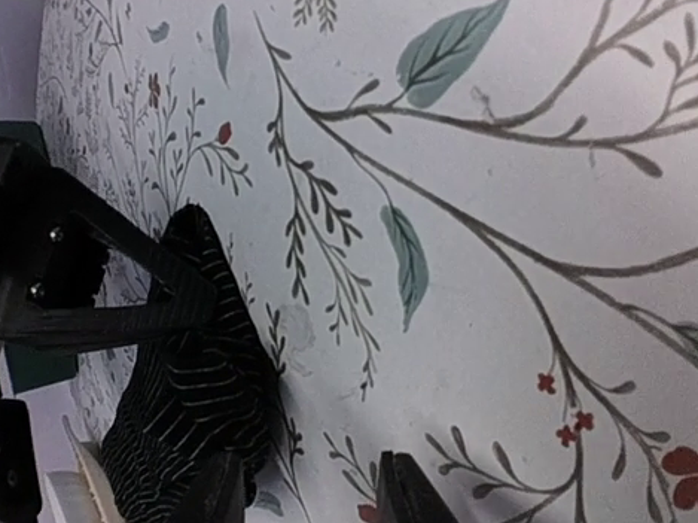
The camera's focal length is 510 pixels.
- Figure out whether the striped cloth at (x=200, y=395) lies left or right of the hand.
- left
- Quick check: fingertips to the striped cloth, along the approach axis, how far?
- 4.3 cm
